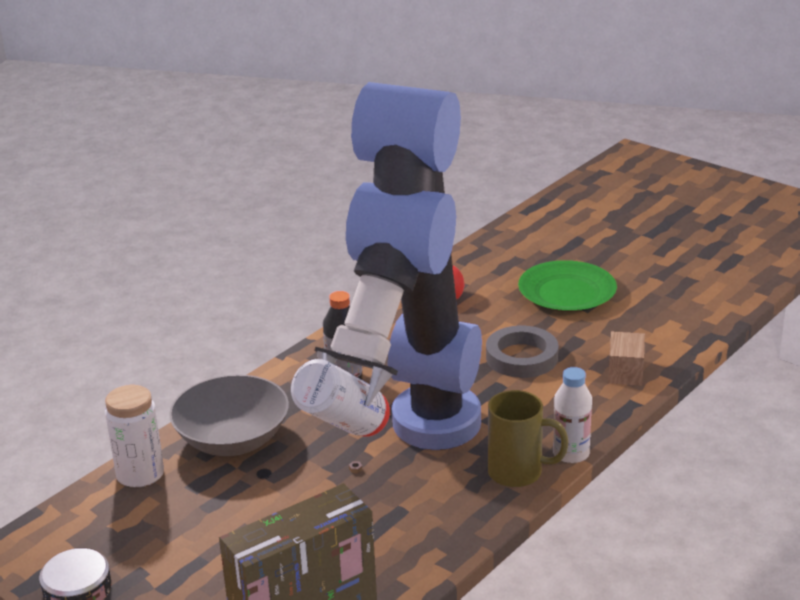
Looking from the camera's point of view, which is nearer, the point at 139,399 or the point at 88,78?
the point at 139,399

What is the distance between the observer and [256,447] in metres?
1.931

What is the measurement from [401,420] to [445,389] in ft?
0.280

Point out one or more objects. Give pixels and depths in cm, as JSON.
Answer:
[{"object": "plate", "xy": [567, 285], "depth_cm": 232.7}, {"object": "can", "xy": [76, 576], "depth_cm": 170.0}]

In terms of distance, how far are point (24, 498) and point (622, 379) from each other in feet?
5.532

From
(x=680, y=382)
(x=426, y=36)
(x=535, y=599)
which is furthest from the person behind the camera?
(x=426, y=36)

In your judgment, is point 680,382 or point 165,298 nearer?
point 680,382

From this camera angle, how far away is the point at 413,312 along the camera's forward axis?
184.6 centimetres

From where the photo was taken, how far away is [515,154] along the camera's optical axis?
15.479 ft

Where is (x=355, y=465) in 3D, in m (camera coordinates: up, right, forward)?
(-0.232, -0.062, 1.923)

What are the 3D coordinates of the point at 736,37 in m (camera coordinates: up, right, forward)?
(0.923, 1.183, 4.835)

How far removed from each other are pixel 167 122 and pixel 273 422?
3.238 meters

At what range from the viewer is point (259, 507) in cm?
185.7

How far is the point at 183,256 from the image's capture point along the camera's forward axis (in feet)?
13.688

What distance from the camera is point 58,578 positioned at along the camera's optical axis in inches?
66.84

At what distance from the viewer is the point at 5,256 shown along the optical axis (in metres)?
4.208

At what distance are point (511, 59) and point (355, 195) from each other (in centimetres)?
356.1

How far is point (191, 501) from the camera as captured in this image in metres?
1.873
